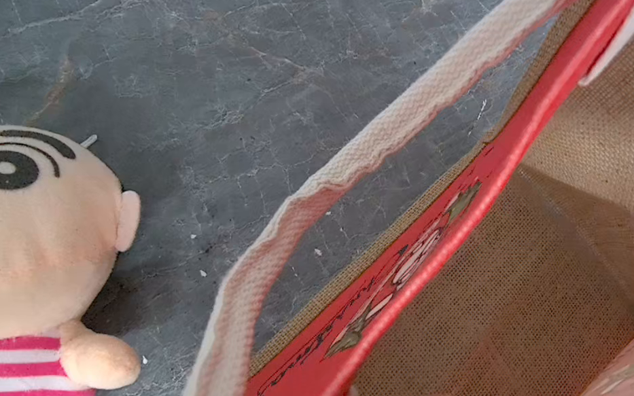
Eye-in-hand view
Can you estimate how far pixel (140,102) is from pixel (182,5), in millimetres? 77 millimeters
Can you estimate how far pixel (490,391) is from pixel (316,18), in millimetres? 286 millimeters
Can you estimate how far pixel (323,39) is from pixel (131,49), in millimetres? 130 millimeters
